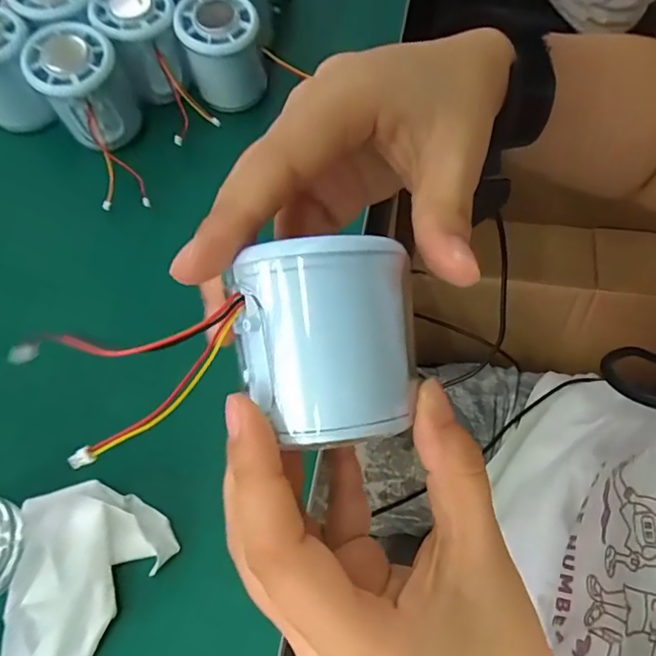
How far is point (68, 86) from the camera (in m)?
0.325
